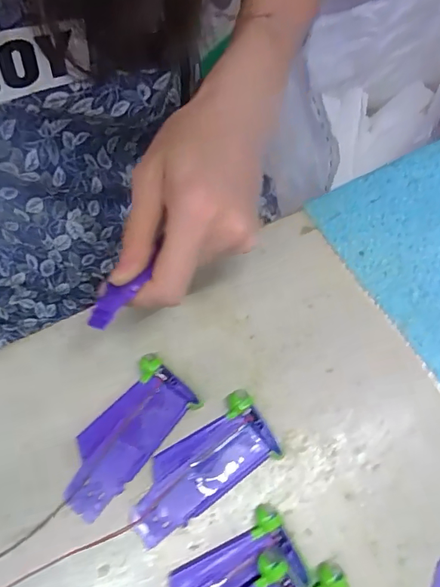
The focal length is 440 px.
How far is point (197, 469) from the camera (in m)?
0.244
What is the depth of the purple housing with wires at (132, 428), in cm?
25.2
